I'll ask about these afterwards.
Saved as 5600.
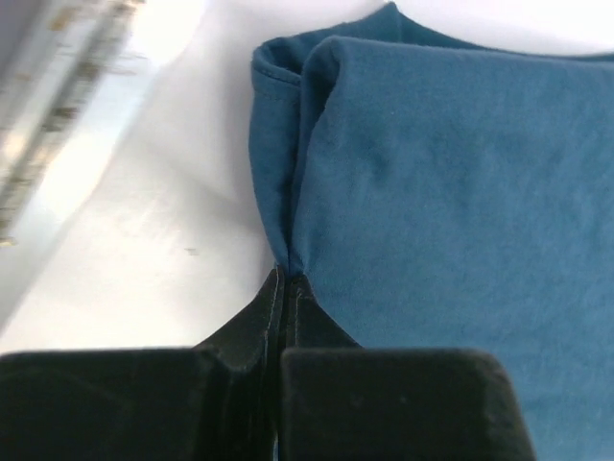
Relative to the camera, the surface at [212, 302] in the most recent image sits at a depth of 178 millimeters.
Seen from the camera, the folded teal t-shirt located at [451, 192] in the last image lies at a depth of 151 millimeters.
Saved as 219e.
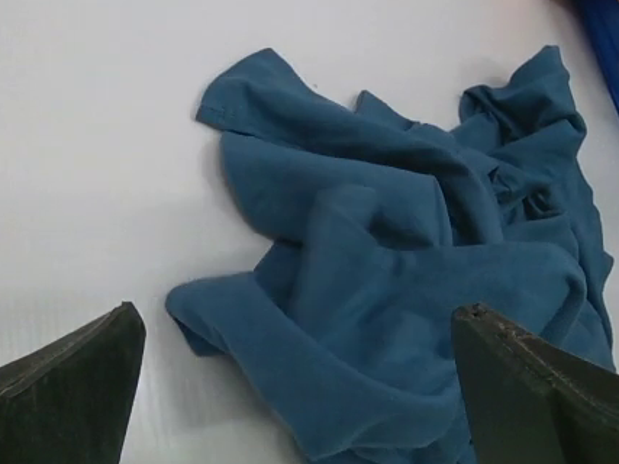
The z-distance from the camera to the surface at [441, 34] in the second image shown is 475 millimeters.
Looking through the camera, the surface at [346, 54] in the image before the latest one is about 130 millimeters away.
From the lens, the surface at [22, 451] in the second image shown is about 94 millimeters away.
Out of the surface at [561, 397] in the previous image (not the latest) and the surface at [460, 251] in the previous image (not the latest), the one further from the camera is the surface at [561, 397] in the previous image (not the latest).
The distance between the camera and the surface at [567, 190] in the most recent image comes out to 425 millimeters.
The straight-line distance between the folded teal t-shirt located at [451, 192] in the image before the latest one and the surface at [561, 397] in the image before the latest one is 127 millimeters.
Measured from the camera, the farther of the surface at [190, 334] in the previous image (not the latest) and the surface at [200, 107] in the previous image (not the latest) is the surface at [190, 334] in the previous image (not the latest).
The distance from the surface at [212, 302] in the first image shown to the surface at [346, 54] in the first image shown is 122 millimeters.
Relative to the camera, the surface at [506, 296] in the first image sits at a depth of 168 millimeters.
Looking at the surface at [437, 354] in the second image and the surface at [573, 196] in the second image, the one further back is the surface at [573, 196] in the second image.
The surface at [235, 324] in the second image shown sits 237 millimeters from the camera.
